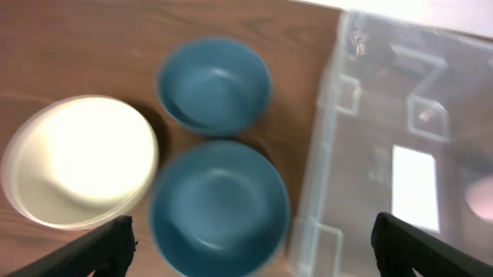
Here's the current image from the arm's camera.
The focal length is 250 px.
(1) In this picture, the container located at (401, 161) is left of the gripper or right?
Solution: Right.
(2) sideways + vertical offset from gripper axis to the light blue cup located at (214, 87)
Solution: 5.9 centimetres left and 4.0 centimetres down.
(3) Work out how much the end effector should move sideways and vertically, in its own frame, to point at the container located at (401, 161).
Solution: 25.8 centimetres right and 14.5 centimetres down.
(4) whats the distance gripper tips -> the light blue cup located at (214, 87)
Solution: 37.2 centimetres.
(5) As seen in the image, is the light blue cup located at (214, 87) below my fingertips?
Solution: No.
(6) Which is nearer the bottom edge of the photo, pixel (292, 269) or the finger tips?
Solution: Pixel (292, 269).
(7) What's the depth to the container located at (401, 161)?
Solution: 41.7 centimetres.
